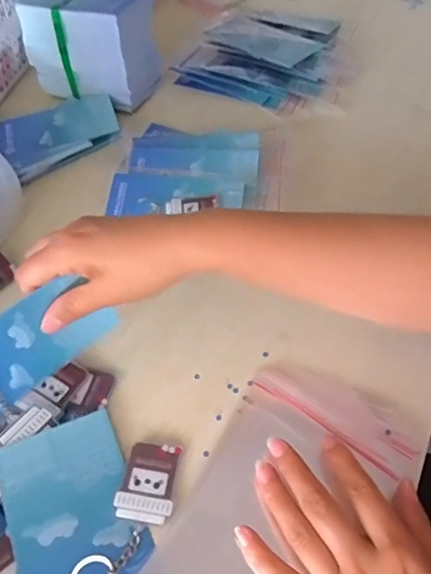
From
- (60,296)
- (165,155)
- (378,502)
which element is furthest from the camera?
(165,155)

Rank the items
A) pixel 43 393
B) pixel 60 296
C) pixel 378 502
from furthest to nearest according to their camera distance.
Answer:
1. pixel 43 393
2. pixel 60 296
3. pixel 378 502

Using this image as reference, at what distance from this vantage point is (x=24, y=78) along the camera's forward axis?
2.088ft

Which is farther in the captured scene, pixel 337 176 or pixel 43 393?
pixel 337 176

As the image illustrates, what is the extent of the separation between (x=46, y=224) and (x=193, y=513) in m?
0.31

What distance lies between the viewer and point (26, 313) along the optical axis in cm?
31.2

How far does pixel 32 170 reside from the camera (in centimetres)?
50.6

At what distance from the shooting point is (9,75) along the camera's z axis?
618 mm

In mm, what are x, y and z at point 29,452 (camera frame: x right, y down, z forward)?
(-127, 113, 329)

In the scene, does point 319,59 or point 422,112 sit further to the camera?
point 319,59

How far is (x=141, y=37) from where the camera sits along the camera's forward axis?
0.56 meters

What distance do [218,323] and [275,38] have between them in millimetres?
387

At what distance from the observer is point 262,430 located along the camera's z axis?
1.131 feet

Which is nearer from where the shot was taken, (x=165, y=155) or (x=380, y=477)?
(x=380, y=477)

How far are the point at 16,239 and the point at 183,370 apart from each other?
0.736 feet

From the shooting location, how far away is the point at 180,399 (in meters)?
0.37

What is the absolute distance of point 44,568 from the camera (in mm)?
295

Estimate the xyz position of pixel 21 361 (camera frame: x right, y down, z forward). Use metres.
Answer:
(-0.134, 0.051, 0.331)

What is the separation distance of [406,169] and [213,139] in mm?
226

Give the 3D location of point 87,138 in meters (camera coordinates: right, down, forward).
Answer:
(-0.144, -0.167, 0.532)

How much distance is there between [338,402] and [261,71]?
1.320ft

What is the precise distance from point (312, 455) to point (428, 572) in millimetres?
93

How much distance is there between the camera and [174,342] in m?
0.40
